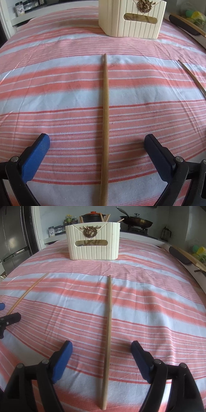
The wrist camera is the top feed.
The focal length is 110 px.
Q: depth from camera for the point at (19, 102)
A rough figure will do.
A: around 125 millimetres
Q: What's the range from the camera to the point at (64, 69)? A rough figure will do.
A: around 163 millimetres
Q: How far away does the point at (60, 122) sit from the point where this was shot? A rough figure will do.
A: around 115 millimetres
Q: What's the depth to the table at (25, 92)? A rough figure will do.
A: around 135 millimetres
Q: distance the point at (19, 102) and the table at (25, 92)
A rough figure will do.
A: around 17 millimetres
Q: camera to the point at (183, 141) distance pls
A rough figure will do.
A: around 106 millimetres
